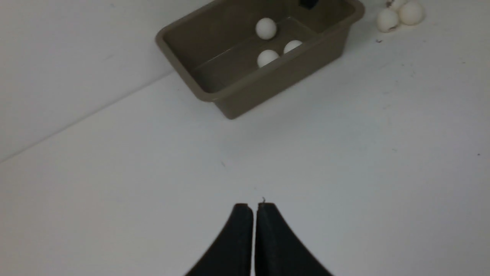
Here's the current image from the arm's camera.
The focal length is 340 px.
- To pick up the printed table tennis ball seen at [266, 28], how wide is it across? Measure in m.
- 0.039m.
